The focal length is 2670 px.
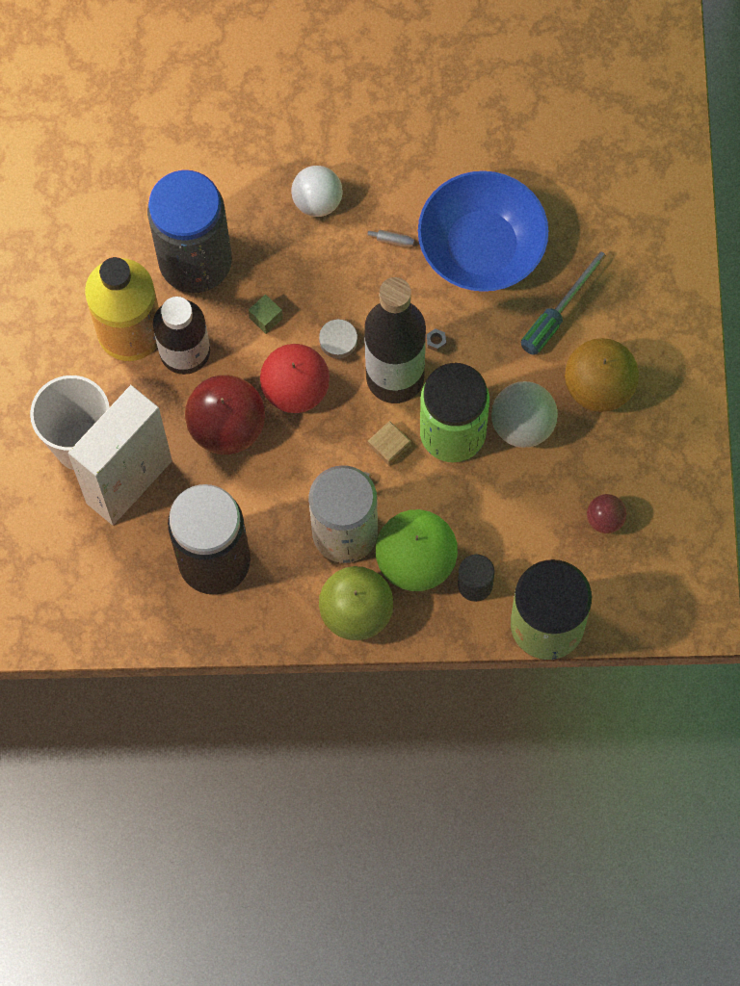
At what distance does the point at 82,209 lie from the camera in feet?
9.193

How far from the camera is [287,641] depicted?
2658mm

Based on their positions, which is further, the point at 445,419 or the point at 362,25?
the point at 362,25

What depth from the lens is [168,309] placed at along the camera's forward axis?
264.7 cm

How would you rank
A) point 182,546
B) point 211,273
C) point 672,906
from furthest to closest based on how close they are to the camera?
point 672,906, point 211,273, point 182,546

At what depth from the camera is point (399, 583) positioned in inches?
103.46

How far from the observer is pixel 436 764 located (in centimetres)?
325.7

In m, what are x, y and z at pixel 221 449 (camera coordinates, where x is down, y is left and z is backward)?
(-0.044, 0.149, -2.673)

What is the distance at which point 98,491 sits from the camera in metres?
2.596

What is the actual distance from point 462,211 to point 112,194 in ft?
1.212

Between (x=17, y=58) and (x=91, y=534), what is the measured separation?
542mm

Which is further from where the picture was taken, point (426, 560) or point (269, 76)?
point (269, 76)

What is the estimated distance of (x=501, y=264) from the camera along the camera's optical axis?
277.5cm

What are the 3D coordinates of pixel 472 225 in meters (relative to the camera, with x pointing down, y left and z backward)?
(-0.280, -0.107, -2.788)

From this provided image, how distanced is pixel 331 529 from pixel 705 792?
87.1 cm

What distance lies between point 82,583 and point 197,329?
0.919ft

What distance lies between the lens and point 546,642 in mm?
2582
